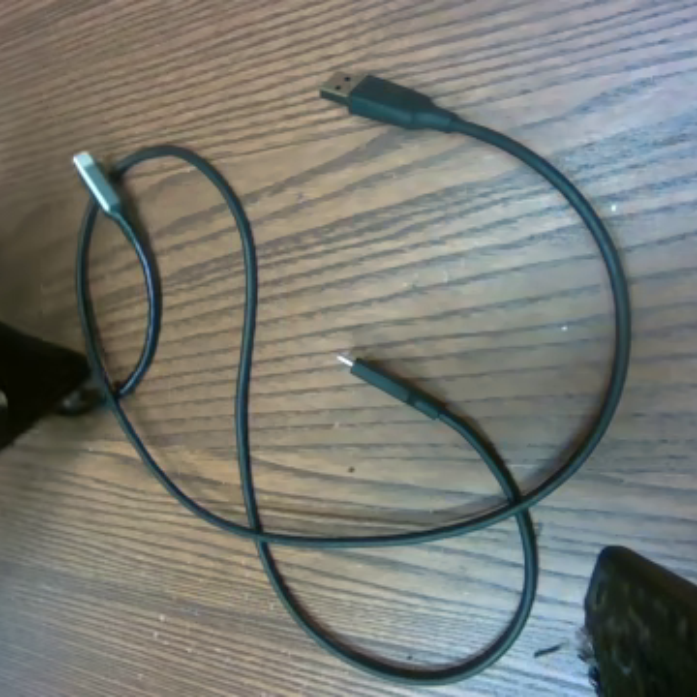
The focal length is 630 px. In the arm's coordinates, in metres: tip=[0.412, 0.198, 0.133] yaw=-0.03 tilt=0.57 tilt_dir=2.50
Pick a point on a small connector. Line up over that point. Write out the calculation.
Small connector: pixel (374, 97)
Where the gripper would land: (474, 406)
Offset right in the picture ≈ -0.036 m
Offset up in the picture ≈ 0.107 m
Picture right, in the arm's axes = (cos(yaw), sin(yaw)) = (cos(-0.03), sin(-0.03)) = (1.000, -0.030)
Picture up, in the arm's axes = (-sin(yaw), cos(yaw)) = (0.030, 1.000)
Move = offset right × picture right + offset up × picture up = -0.036 × (1.000, -0.030) + 0.107 × (0.030, 1.000) = (-0.033, 0.108) m
Goal = tip + move = (0.412, 0.198) + (-0.033, 0.108) = (0.379, 0.306) m
Length of the move = √((-0.033)² + 0.108²) = 0.113 m
Lined up already (within 0.02 m)? 0.113 ≥ 0.02, so no
